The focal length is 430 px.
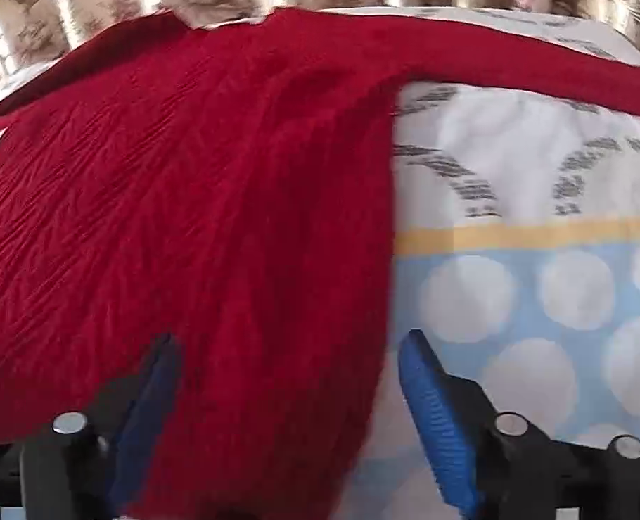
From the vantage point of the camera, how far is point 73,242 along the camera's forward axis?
24.9cm

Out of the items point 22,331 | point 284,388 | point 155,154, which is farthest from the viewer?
point 155,154

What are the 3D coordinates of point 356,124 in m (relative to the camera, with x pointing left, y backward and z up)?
(-0.026, -0.293, 0.094)

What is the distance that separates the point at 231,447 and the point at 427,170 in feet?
0.664

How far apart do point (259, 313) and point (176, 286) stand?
0.164 ft

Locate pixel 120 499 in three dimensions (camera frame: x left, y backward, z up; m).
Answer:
(0.035, -0.065, -0.045)

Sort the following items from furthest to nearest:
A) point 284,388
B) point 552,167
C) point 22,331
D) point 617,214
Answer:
point 552,167
point 617,214
point 22,331
point 284,388

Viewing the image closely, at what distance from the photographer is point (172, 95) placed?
1.197 ft

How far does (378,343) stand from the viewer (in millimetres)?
191

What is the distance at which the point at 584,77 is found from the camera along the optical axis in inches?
12.99

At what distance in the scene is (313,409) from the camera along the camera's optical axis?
6.57 inches

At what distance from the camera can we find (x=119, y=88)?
0.397m

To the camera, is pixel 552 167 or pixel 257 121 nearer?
pixel 552 167

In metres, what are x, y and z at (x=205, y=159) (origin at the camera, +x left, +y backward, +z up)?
(0.079, -0.288, 0.069)

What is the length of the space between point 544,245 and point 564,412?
0.317 feet

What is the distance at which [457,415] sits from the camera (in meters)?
0.084

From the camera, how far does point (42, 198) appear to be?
28.8 cm

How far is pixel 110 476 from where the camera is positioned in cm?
6.4

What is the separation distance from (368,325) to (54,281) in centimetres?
18.7

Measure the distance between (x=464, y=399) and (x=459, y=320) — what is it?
114 millimetres

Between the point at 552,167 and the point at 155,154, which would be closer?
the point at 552,167

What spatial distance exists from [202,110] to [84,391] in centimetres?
24.8
